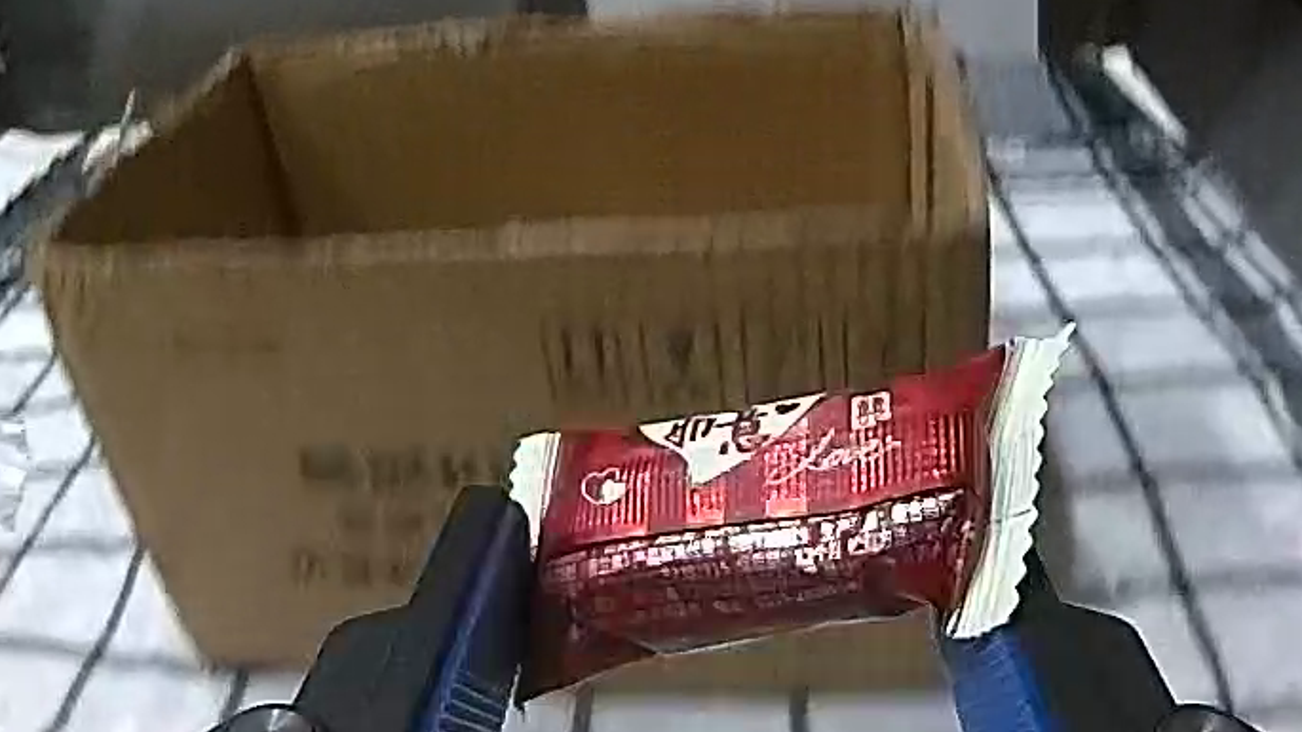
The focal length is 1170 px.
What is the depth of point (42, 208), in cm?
66.0
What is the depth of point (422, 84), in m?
0.380
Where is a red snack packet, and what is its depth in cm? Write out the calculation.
Location: (782, 506)
Edge pixels: (771, 406), (804, 630)
Span in pixels = √((804 − 771)² + (630 − 406)²) = 226 px
True span ≈ 2.2 cm
Distance = focal length × true span ÷ span in pixels = 1170 × 2.2 ÷ 226 = 11.4 cm
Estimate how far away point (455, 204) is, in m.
0.399
